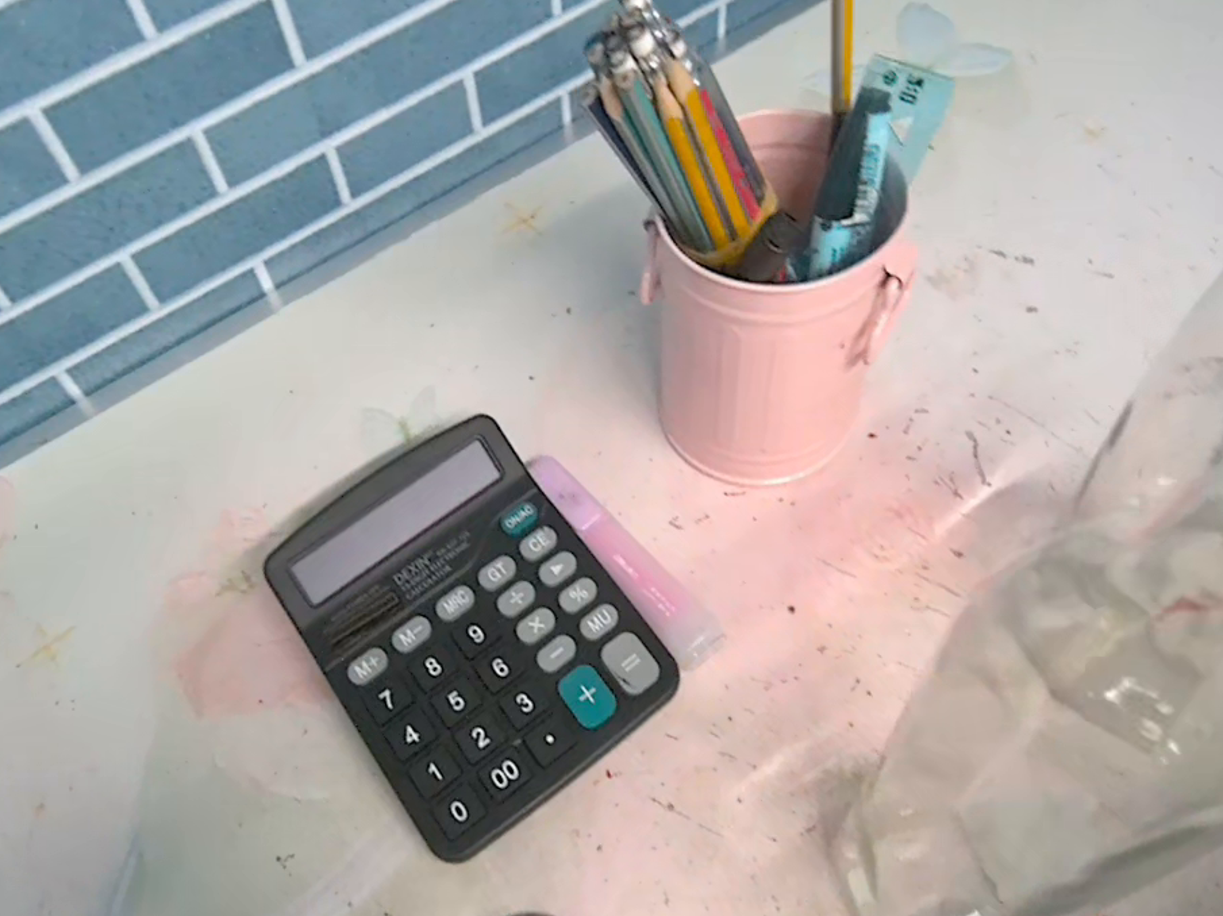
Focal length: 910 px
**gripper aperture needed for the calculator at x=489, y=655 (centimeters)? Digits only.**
11.2

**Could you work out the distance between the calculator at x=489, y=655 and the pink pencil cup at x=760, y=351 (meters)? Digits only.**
0.153

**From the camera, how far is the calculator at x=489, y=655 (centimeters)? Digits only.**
36.6

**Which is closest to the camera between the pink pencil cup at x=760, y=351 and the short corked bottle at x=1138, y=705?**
short corked bottle

